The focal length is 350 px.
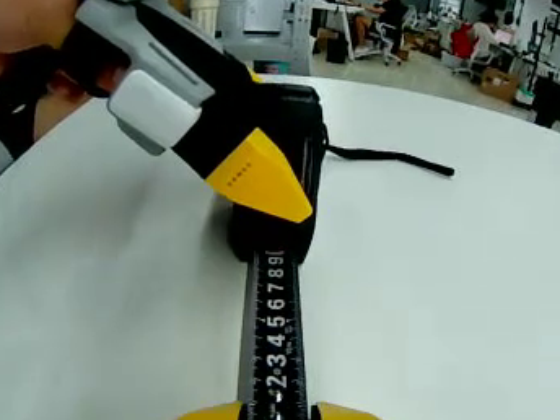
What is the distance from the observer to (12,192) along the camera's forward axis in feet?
0.776

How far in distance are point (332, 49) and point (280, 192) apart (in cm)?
430.4

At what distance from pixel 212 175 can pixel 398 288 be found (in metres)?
0.116

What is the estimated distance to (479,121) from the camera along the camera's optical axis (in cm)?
44.6

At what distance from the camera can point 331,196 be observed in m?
0.249

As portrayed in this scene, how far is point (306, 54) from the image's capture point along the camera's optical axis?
0.934 metres

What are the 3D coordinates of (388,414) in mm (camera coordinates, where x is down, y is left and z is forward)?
(86, -46, 123)

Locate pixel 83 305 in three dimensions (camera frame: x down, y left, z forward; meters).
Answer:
(0.048, 0.104, 0.156)

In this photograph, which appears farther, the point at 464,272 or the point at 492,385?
the point at 464,272

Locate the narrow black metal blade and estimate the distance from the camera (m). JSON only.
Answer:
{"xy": [275, 328], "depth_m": 0.143}

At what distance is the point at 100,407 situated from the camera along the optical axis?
0.115 m

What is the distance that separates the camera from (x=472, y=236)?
0.223 meters

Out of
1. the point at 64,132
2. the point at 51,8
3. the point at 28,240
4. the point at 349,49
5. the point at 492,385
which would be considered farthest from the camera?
the point at 349,49

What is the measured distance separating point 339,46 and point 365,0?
96.1 centimetres

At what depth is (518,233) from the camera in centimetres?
23.1

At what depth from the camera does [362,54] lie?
3.997m

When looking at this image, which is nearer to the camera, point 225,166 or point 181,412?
point 181,412

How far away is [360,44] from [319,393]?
15.006ft
